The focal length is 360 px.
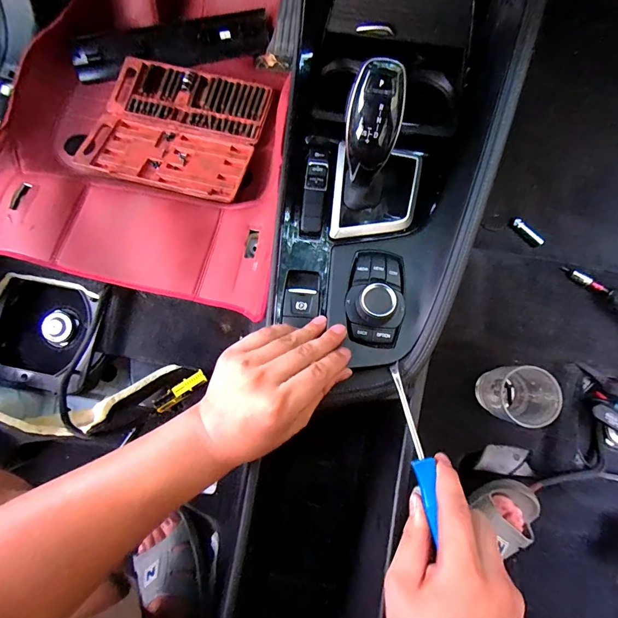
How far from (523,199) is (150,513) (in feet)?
2.611

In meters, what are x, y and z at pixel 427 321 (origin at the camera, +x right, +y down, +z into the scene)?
(0.119, 0.012, 0.357)

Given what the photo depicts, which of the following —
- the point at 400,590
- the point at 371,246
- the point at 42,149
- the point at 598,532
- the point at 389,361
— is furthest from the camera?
the point at 42,149

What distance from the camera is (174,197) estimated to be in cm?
65.0

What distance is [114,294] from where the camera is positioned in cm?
63.3

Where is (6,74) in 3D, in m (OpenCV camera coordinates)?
(-0.568, -0.441, 0.670)

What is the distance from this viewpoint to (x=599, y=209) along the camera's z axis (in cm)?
70.1

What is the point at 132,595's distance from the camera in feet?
1.160

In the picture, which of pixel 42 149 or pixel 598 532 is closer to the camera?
pixel 598 532

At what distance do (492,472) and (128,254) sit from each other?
0.722 metres

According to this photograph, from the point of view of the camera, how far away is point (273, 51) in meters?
0.779

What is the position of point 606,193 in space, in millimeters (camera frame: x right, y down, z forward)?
(589, -229, 705)

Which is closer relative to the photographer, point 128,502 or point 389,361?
point 128,502

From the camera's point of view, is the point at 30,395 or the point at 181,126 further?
the point at 181,126

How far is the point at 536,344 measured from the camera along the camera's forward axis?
0.600m

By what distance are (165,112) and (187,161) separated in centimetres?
12.8

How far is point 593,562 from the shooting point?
23.98 inches

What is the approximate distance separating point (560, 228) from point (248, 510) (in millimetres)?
745

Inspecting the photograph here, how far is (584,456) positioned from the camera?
61.6 centimetres

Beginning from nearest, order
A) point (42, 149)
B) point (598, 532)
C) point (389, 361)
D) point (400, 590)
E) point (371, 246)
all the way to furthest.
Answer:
point (400, 590) → point (389, 361) → point (371, 246) → point (598, 532) → point (42, 149)

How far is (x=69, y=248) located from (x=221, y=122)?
14.76 inches

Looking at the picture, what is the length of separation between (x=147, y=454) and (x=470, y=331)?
20.31 inches

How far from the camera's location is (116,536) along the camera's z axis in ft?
0.887
